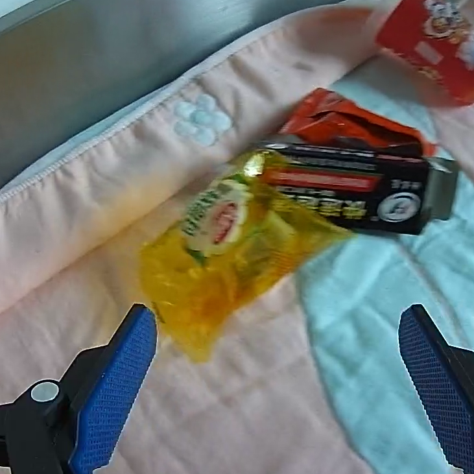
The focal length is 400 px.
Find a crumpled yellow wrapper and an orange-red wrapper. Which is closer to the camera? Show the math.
Crumpled yellow wrapper: at (230, 242), depth ≈ 17.4 cm
Orange-red wrapper: at (340, 122), depth ≈ 25.0 cm
Compare the depths: 17.4 < 25.0
Closer: crumpled yellow wrapper
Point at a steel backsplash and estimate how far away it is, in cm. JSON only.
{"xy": [81, 47], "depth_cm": 22.4}
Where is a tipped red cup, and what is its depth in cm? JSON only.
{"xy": [438, 54], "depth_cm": 29.4}
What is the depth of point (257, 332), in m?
0.21
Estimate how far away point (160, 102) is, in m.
0.27
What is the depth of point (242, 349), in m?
0.20
